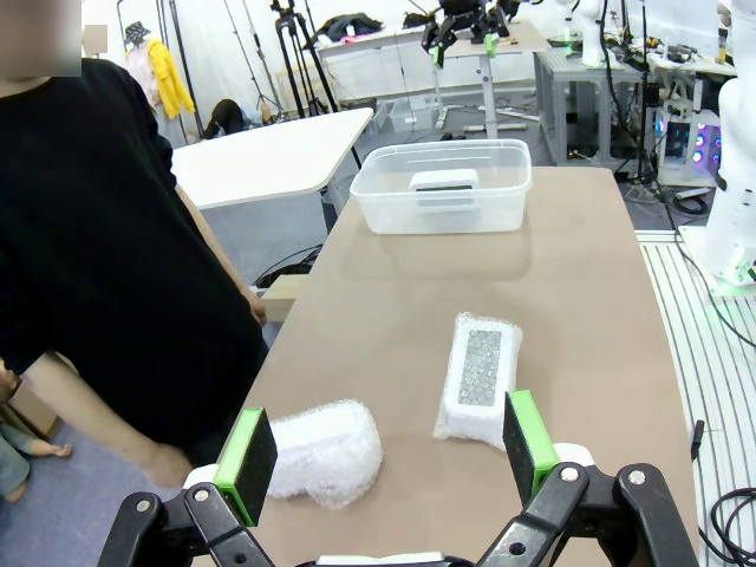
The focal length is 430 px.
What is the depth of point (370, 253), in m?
0.791
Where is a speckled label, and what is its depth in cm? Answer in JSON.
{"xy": [481, 376], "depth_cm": 48.0}
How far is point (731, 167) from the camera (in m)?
0.582
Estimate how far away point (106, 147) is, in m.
0.471
